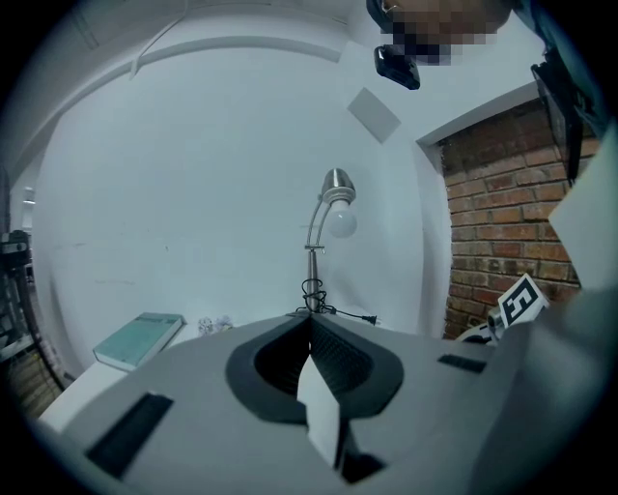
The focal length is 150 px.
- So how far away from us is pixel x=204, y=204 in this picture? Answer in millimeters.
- 383 mm
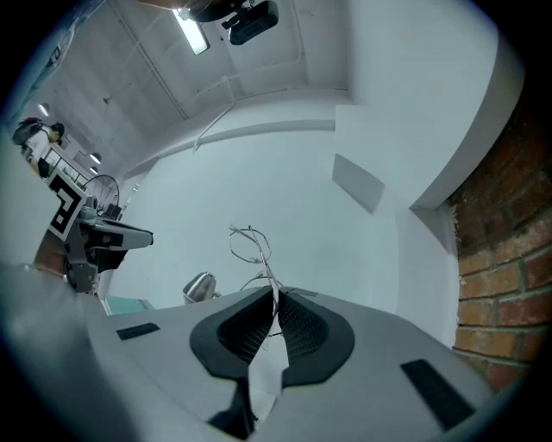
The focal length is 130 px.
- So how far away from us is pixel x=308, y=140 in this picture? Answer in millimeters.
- 724 mm
